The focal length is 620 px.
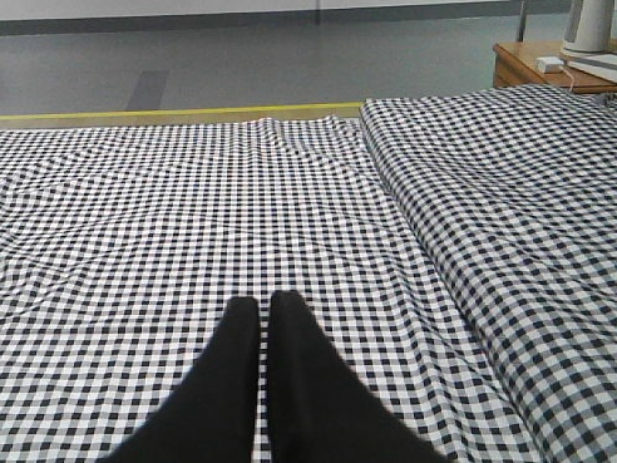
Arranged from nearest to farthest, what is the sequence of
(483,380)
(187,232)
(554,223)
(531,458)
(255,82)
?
(531,458), (483,380), (554,223), (187,232), (255,82)

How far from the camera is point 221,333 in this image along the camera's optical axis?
9.9cm

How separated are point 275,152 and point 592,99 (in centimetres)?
67.3

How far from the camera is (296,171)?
4.016ft

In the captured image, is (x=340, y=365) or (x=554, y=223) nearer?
(x=340, y=365)

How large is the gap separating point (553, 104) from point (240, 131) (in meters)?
0.668

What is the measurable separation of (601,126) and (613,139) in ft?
0.217

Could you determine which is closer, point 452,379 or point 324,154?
point 452,379

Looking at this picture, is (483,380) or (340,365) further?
(483,380)

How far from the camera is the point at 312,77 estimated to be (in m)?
3.402

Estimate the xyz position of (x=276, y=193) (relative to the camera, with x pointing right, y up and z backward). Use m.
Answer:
(-0.059, 0.069, -1.143)

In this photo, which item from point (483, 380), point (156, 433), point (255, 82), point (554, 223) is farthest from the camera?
point (255, 82)

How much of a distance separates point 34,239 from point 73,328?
0.274 metres

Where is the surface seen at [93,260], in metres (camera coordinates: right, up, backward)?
(-0.332, -0.045, -0.949)

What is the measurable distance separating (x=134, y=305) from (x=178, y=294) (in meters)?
0.063

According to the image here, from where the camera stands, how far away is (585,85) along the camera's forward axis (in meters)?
1.664

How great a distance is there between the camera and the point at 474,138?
3.920 feet

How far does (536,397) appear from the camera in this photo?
665 millimetres

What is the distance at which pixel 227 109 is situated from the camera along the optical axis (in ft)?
9.770

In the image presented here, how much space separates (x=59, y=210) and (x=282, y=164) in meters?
0.438

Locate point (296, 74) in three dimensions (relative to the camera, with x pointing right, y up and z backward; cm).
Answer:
(-6.5, 88.4, -345.3)

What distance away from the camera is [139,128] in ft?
4.730

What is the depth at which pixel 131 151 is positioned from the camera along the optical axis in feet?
4.334
